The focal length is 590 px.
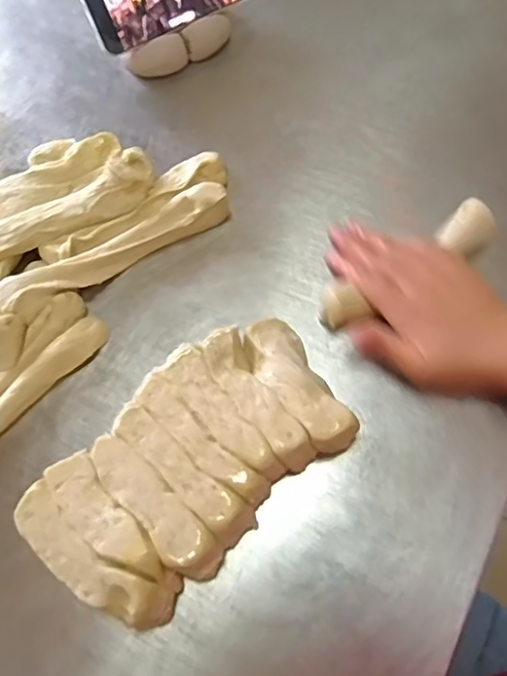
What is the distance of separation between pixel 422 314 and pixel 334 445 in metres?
0.114

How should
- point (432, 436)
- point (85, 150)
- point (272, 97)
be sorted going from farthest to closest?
point (272, 97), point (85, 150), point (432, 436)

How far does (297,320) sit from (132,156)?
7.61 inches

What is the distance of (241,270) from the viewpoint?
0.489 m

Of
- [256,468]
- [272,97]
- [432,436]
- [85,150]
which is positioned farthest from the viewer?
[272,97]

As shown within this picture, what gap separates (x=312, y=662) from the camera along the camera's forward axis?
38.7 cm

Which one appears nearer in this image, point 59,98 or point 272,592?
point 272,592

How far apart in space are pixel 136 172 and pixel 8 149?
0.151 m

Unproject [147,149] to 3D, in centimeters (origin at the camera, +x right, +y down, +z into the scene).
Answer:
(-9.6, -17.0, 52.2)

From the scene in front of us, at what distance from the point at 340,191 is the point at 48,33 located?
0.340 m

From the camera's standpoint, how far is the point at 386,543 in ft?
1.355

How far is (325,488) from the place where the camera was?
425mm

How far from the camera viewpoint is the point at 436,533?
16.35 inches

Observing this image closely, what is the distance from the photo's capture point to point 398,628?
0.397m

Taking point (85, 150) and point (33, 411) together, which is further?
point (85, 150)

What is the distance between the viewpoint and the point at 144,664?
1.272 feet

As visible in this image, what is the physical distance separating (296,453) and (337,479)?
0.051m

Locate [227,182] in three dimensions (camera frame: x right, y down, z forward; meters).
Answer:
(-0.023, -0.135, 0.505)

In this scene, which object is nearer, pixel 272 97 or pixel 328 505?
pixel 328 505

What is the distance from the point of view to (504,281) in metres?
0.485

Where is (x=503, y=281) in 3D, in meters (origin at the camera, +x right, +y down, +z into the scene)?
(0.204, -0.047, 0.486)

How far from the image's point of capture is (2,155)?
52.6 centimetres

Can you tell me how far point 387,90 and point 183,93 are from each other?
0.627 feet
